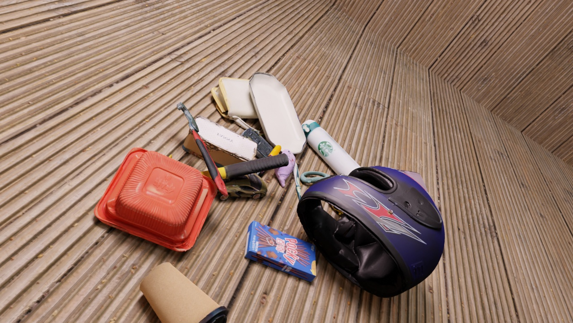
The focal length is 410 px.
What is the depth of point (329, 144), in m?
1.19
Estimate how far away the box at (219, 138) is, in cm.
99.3
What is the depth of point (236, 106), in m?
1.14
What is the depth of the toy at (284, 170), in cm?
107.4
